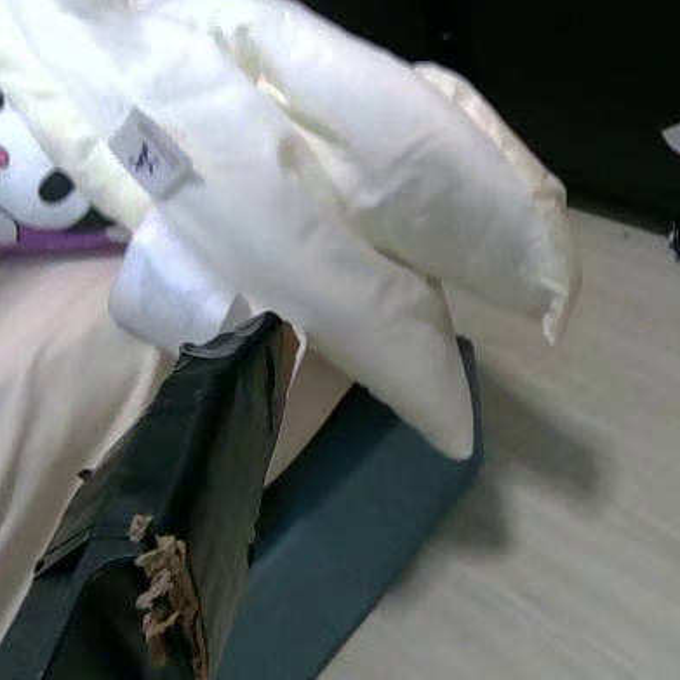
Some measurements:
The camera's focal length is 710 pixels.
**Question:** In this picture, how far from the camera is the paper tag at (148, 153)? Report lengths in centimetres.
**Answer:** approx. 36.2 centimetres

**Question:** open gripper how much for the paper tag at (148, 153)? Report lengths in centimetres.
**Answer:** approx. 2.7 centimetres

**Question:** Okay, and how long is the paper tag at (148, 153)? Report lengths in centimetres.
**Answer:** approx. 4.1 centimetres

